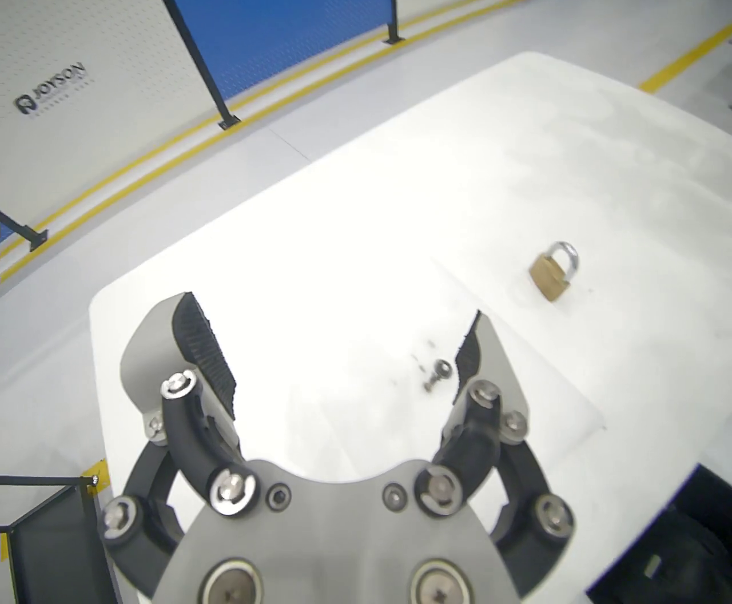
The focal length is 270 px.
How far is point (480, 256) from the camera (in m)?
0.330
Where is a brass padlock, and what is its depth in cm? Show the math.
Position in the image: (545, 271)
Opposite edges: (541, 254), (569, 282)
Size in the image = √((569 - 541)² + (282 - 254)²) = 40 px
True size ≈ 3.9 cm
Distance = focal length × true size / size in the image = 270 × 3.9 / 40 = 26.3 cm
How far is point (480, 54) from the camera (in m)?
1.734
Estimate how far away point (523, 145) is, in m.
0.409
